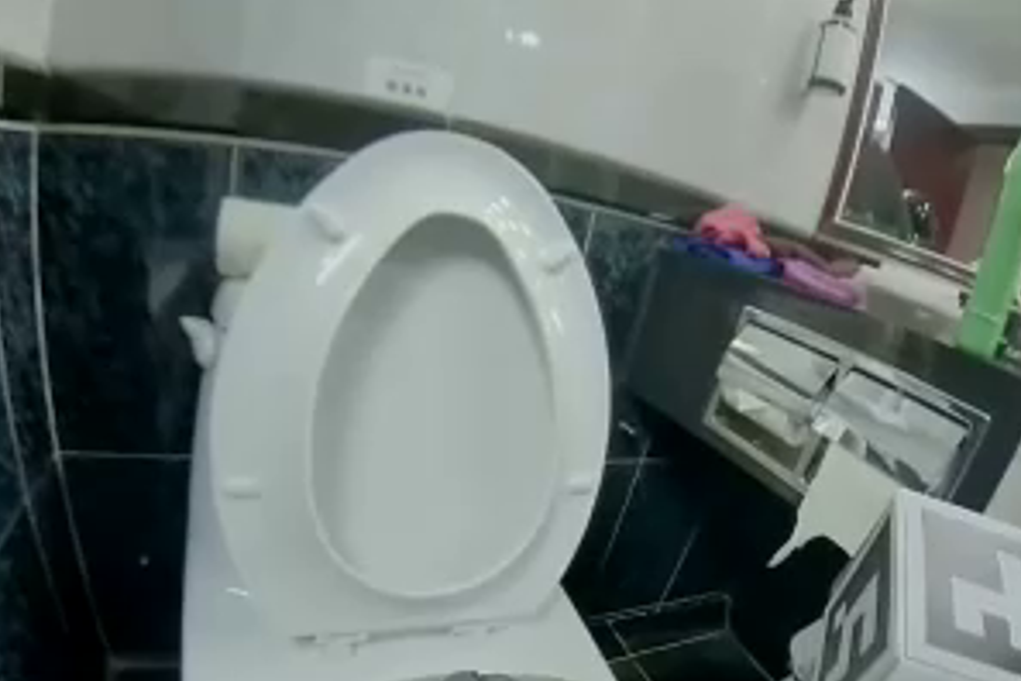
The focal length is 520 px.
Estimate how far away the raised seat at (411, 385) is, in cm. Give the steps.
Actual size ≈ 33.7 cm
Endpoints: (214, 385), (606, 385)
Size in the image = 606 − 214 = 392 px
Distance from the camera = focal length × actual size ÷ size in the image = 520 × 33.7 ÷ 392 = 44.7 cm
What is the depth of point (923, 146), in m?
0.730
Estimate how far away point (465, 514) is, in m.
0.491
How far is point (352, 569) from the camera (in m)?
0.399
